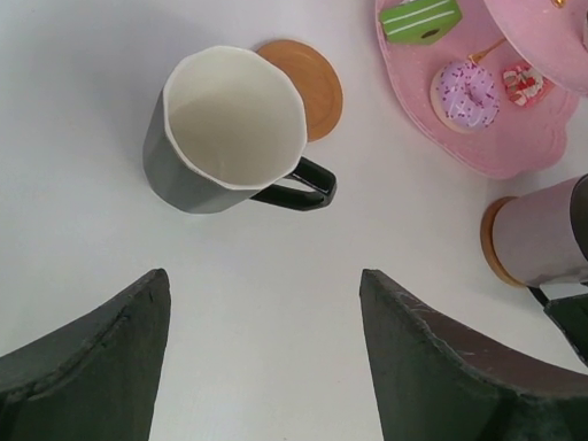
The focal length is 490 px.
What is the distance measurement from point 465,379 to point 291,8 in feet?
1.38

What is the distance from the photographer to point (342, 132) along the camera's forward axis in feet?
1.42

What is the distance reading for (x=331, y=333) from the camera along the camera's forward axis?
391mm

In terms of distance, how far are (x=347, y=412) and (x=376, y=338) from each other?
284 millimetres

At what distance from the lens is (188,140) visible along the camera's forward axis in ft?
1.17

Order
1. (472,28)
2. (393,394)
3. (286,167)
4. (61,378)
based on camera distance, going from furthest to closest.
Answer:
(472,28)
(286,167)
(393,394)
(61,378)

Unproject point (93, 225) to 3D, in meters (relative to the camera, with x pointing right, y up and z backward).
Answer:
(-0.137, -0.004, -0.330)

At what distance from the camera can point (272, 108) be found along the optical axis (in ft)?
0.99

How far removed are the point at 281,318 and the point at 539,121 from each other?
14.12 inches

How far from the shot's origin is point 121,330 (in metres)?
0.10

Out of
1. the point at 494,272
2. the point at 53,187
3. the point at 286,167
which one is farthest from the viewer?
the point at 494,272

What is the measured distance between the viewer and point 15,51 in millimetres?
330

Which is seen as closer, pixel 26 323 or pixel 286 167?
pixel 286 167

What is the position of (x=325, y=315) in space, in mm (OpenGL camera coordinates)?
(24, -75, -392)

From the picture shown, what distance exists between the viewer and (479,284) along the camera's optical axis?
1.528ft

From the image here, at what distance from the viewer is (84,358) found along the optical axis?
8.0 cm

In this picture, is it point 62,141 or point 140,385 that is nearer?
point 140,385

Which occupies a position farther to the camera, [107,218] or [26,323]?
[107,218]

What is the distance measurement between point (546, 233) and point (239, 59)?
0.29 m

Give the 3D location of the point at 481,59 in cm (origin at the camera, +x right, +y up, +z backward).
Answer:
(19.4, 16.7, -51.9)

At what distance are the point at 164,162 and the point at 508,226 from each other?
0.33 meters

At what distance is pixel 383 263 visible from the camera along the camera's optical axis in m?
0.42

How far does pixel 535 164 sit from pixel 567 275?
137mm
